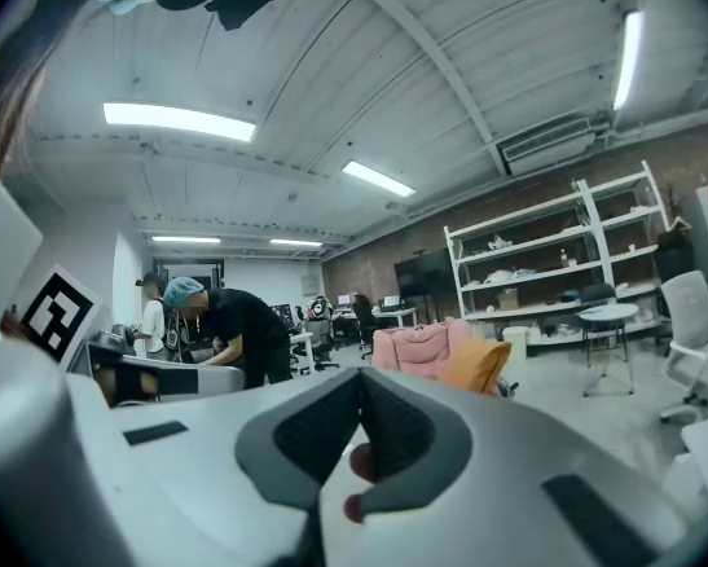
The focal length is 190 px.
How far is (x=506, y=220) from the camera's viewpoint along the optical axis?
7.141 ft

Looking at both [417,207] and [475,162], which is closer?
[475,162]

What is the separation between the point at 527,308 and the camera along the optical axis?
6.577 ft

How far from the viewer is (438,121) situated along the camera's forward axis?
64.48 inches

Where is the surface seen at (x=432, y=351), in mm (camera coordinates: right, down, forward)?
(498, 438, 1163)

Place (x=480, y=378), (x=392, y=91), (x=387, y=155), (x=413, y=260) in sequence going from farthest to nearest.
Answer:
(x=413, y=260), (x=387, y=155), (x=392, y=91), (x=480, y=378)

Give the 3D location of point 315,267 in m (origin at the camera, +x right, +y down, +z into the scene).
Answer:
(-1.232, -0.505, 6.131)

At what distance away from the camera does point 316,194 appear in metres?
3.00

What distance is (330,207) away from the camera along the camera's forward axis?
3.53m

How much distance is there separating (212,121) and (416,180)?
2.87 meters

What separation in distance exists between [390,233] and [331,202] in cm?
163.5

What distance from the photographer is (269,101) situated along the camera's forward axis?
1240 millimetres

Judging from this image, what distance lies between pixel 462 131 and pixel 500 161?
855 millimetres

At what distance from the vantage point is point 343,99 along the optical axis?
4.405 feet

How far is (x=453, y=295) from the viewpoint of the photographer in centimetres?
330.9

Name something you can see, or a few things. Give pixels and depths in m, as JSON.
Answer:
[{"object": "armchair", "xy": [412, 347], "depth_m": 1.210}]

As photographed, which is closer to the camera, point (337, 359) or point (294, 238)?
point (337, 359)

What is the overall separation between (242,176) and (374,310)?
3547 millimetres
